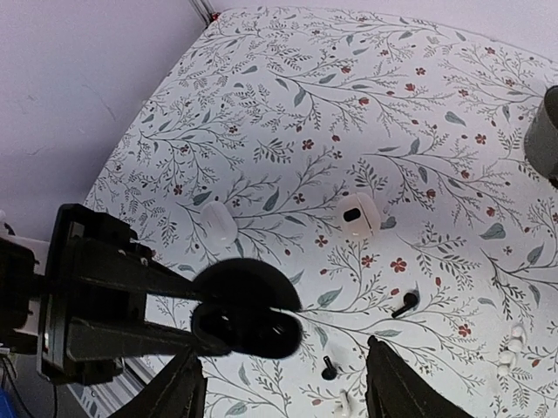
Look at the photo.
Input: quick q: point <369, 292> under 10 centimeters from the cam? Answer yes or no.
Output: no
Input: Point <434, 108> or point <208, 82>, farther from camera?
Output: point <208, 82>
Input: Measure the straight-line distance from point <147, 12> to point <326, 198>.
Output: 59.4 centimeters
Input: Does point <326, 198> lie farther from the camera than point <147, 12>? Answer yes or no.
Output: no
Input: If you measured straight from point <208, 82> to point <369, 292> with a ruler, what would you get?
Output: 45.7 centimeters
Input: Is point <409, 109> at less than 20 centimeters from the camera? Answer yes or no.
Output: no
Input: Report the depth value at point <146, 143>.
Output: 51.2 centimeters
